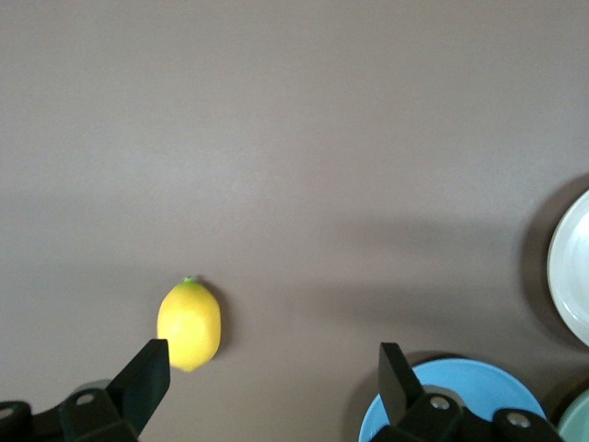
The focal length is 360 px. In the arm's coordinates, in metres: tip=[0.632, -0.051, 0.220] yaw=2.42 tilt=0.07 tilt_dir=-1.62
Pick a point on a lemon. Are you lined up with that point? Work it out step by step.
Lemon: at (189, 324)
Going straight down, the gripper lands at: (297, 275)
Gap right in the image: about -0.102 m
Gap up in the image: about -0.037 m
Image right, in the arm's axes = (cos(yaw), sin(yaw)) = (cos(2.42), sin(2.42)) = (-0.751, 0.661)
Image up, in the arm's axes = (-sin(yaw), cos(yaw)) = (-0.661, -0.751)
Move = gap right * image right + gap up * image up = -0.102 * (-0.751, 0.661) + (-0.037) * (-0.661, -0.751) = (0.101, -0.040) m
New position = tip + move = (0.632, -0.051) + (0.101, -0.040) = (0.733, -0.091) m
Distance to move = sqrt(0.101^2 + (-0.040)^2) = 0.109 m
Lined up (within 0.02 m)? 0.109 >= 0.02, so no
